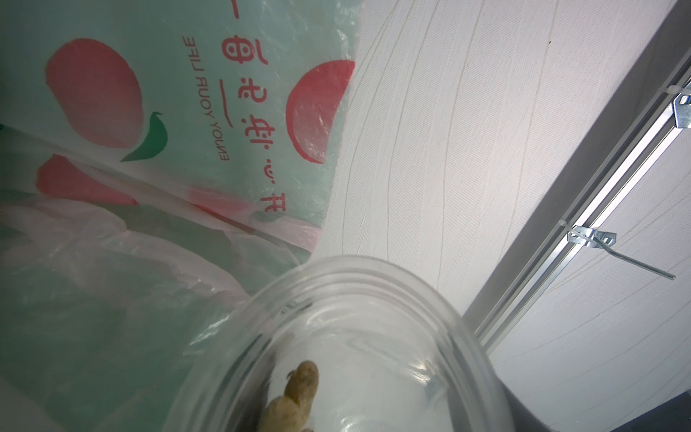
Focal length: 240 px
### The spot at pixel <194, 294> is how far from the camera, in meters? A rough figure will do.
Depth: 0.13 m.

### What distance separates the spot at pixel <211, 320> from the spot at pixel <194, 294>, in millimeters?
16 mm or so.

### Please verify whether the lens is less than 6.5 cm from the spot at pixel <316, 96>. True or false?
false

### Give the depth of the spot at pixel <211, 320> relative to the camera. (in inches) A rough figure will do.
About 5 in.

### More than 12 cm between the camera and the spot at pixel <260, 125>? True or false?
true

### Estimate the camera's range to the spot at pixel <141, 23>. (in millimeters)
Close to 121 mm.

